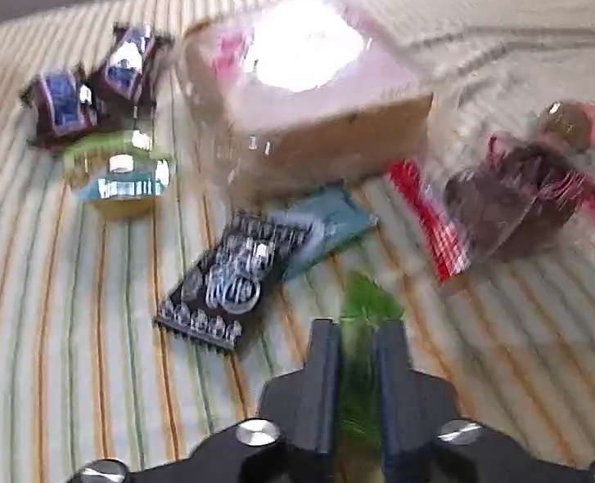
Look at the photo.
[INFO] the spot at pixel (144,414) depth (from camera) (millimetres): 120
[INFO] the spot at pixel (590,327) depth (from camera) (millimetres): 134
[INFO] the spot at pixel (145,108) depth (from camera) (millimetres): 220
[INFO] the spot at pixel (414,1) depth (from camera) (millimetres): 341
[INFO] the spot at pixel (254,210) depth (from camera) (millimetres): 173
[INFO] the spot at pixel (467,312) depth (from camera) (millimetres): 141
